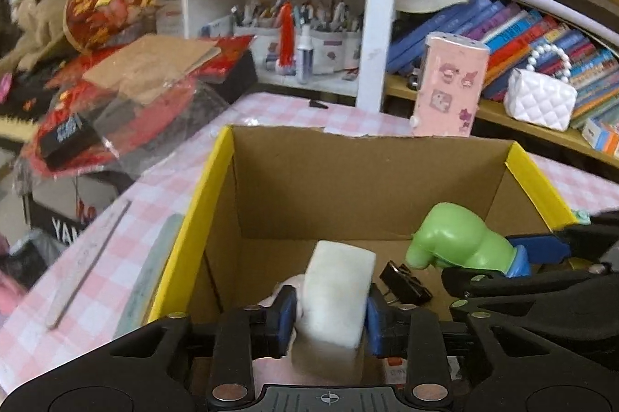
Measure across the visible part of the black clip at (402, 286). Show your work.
Actual size ~ 2.3 cm
Edges: (394, 295), (414, 275)
Apparent size = sqrt((414 - 394)**2 + (295 - 275)**2) = 28 px
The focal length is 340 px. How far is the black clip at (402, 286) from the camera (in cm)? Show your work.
Depth = focal length * actual size / apparent size = 340 * 2.3 / 28 = 27.9 cm
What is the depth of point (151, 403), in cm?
5.2
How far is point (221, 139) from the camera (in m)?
0.218
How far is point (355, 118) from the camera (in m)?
0.521
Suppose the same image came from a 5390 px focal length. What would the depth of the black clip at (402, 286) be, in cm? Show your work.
Depth = focal length * actual size / apparent size = 5390 * 2.3 / 28 = 442.7 cm
